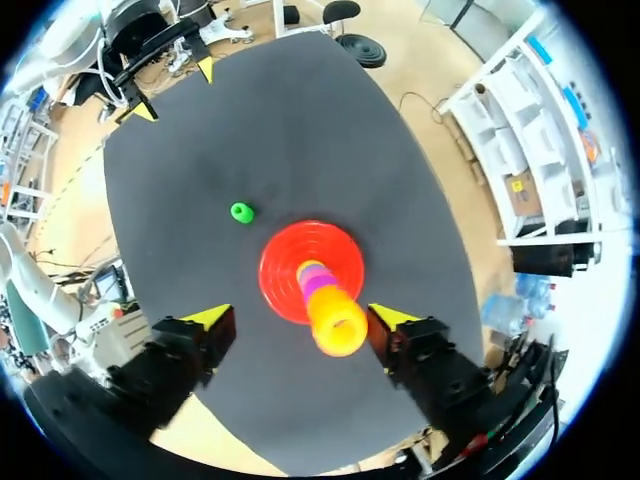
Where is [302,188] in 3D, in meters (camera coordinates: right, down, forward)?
(-0.010, -0.077, 0.354)

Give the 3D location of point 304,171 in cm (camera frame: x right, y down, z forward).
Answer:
(-0.7, -10.8, 35.5)

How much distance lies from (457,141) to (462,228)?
23.98 inches

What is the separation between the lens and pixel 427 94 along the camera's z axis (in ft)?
3.723

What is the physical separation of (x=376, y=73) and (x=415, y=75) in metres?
0.350

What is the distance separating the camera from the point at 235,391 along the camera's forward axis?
0.324 metres

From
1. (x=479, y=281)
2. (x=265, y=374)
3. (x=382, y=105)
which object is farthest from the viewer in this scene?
(x=479, y=281)

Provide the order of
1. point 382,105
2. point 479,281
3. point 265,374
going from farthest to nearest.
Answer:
point 479,281 → point 382,105 → point 265,374

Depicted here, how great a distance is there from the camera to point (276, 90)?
1.192ft

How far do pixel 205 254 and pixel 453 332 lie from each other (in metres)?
0.534

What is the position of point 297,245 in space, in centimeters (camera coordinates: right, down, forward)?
(-1.7, 1.8, 32.8)

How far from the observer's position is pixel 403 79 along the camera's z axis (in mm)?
1140

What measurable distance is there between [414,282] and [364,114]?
1.118ft

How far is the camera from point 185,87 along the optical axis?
1.179ft

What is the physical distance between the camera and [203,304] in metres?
0.336

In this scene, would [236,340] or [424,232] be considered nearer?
[236,340]

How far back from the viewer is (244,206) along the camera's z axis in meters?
0.296

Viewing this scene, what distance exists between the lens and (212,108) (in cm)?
35.7

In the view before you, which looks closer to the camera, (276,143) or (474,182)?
(276,143)

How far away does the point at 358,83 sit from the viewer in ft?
1.211

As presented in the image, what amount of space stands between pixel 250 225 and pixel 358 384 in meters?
0.372

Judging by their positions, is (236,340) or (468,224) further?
(468,224)

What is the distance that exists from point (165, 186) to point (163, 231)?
9.0cm
